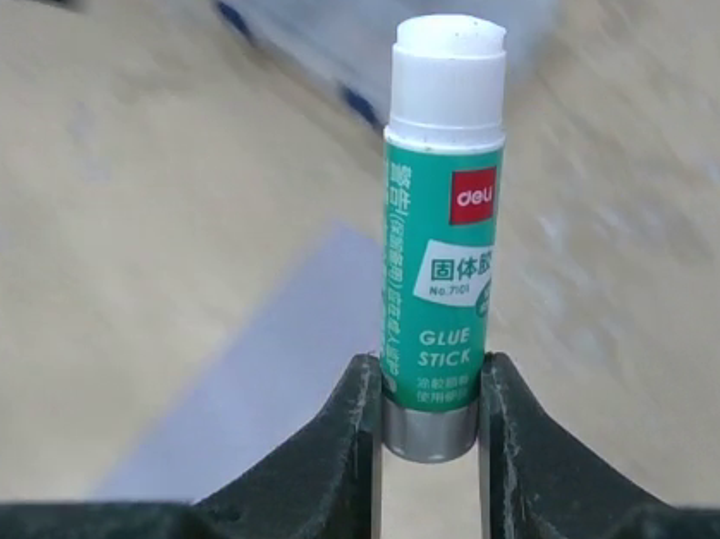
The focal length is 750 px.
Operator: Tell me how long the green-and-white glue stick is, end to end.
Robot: 0.076 meters
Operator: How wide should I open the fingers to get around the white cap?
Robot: 0.017 meters
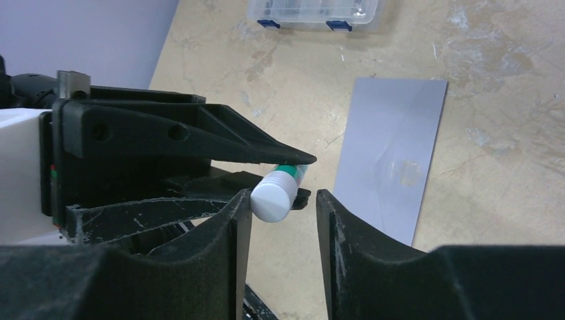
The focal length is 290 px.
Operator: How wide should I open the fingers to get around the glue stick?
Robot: 0.019 meters
